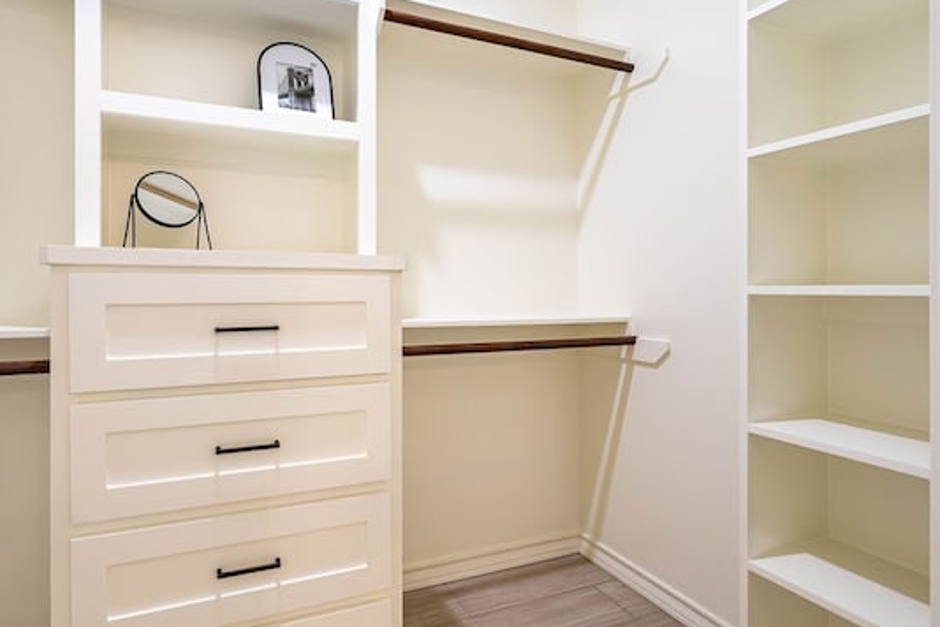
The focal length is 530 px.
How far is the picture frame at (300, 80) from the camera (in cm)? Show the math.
Edges: (257, 80), (332, 80)
Actual span: about 21.5 cm
Span in the image = 332 - 257 = 75 px
Distance = focal length * actual span / span in the image = 530 * 21.5 / 75 = 151.9 cm
